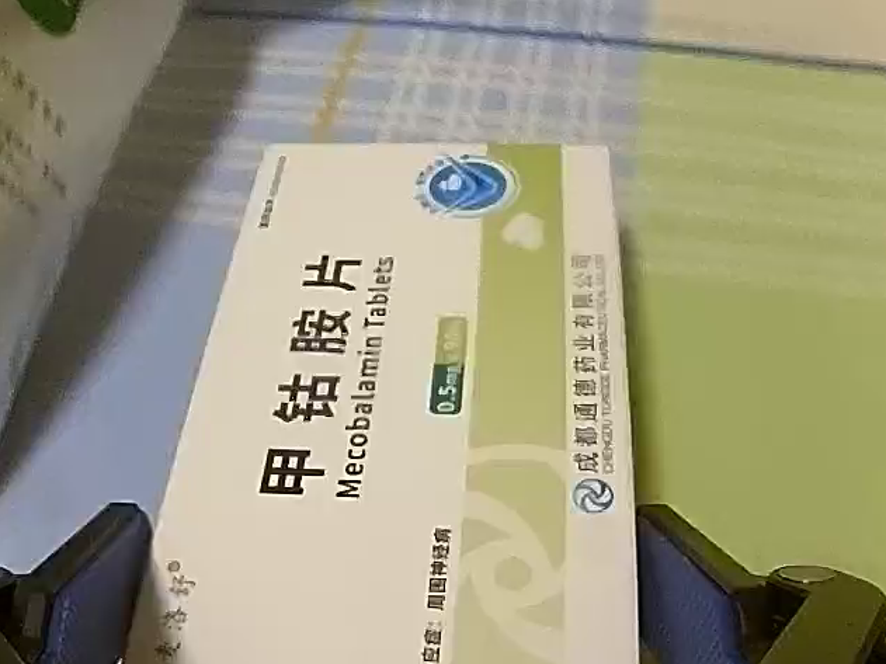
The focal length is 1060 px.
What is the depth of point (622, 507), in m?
0.129
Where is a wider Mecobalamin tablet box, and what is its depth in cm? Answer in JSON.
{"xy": [393, 532], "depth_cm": 13.0}
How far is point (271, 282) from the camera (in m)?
0.164
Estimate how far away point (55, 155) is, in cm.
19.7
